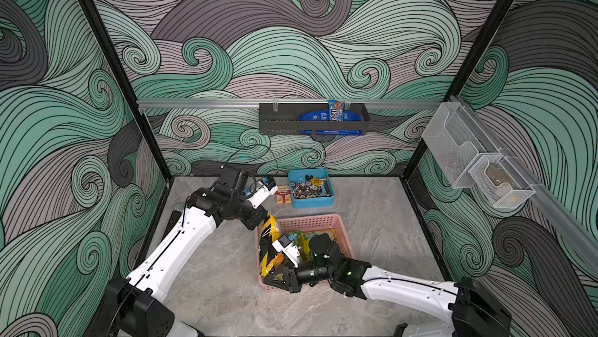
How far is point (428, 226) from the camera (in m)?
1.10
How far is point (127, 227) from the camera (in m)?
0.95
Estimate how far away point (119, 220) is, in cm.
90.3
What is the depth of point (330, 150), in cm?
117.5
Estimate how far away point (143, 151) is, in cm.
106.5
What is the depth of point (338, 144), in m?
1.15
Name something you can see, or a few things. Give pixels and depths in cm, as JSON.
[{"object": "assorted small parts in tray", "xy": [311, 188], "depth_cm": 117.4}, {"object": "blue snack package on shelf", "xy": [335, 112], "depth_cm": 91.5}, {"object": "black metal frame post", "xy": [149, 129], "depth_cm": 106.2}]
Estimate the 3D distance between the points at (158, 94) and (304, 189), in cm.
70.7
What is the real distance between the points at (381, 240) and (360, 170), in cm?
39.2
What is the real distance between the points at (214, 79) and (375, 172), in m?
0.87
